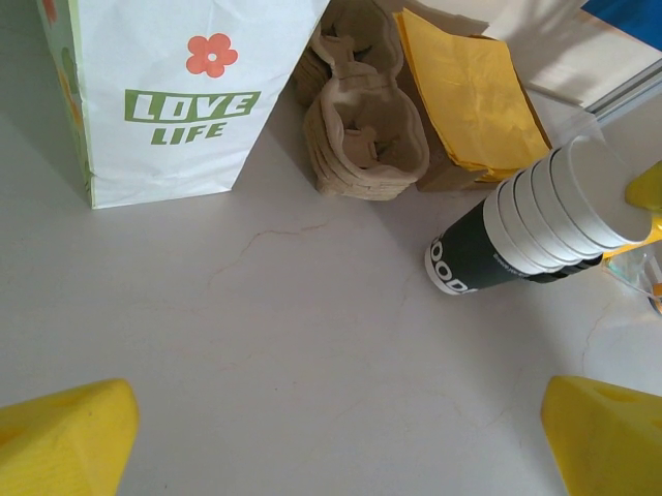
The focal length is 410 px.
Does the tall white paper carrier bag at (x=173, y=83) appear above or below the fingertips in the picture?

Above.

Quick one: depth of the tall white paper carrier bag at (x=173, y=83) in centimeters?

20.7 cm.

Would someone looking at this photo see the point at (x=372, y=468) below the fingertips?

Yes.

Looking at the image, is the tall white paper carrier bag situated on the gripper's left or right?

Left.

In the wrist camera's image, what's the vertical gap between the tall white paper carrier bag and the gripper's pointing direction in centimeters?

5.8 cm up.

